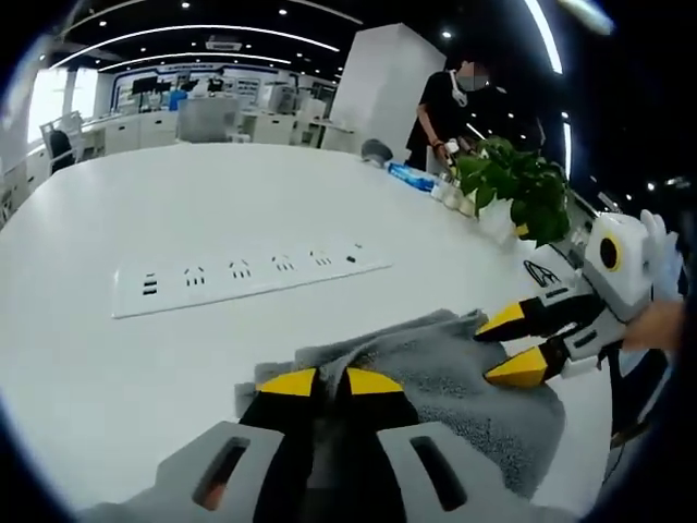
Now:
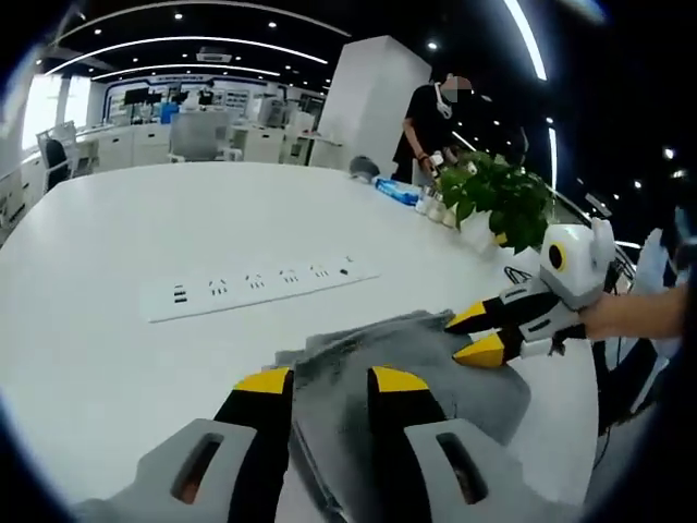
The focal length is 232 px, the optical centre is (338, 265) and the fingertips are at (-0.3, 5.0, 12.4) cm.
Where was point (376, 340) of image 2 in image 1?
[393, 352]
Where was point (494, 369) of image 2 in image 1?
[529, 390]
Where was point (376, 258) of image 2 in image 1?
[389, 245]
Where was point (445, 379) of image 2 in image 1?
[472, 400]
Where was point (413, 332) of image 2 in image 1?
[436, 342]
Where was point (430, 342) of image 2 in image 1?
[456, 354]
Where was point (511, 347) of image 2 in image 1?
[553, 365]
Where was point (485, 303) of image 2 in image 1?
[522, 304]
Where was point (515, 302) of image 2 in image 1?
[557, 304]
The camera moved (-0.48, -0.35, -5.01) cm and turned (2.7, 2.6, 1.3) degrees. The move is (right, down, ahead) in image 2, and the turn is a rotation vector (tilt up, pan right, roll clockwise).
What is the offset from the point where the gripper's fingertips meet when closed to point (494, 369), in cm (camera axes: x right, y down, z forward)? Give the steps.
Match in image 1: (529, 390)
Lens distortion: too large to triangulate
Depth by eye ≈ 16.4 cm
Right of the camera ≈ 14.6 cm
Down from the camera ≈ 9.8 cm
Offset = (right, down, depth) - fingertips = (14.6, 9.8, 16.4) - (-0.3, 5.0, 12.4) = (14.9, 4.8, 4.0) cm
Would closing now pinch that exact spot? no
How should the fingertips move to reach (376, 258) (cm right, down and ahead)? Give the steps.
Match in image 1: (389, 245)
Lens distortion: small
Corrected for the turn = (389, 245) rotated by (-2.7, -2.6, -1.3) degrees = (378, 255)
Shift in y = 255 - 258 = -3 px, too small to triangulate
Depth by eye ≈ 37.4 cm
Right of the camera = (x - centre x) × depth / focal length = (376 - 338) × 37.4 / 232 = 6.1 cm
Down from the camera = (y - centre y) × depth / focal length = (258 - 265) × 37.4 / 232 = -1.1 cm
Offset = (right, down, depth) - fingertips = (6.1, -1.1, 37.4) - (-0.3, 5.0, 12.4) = (6.4, -6.1, 25.0) cm
Would closing now pinch that exact spot? no
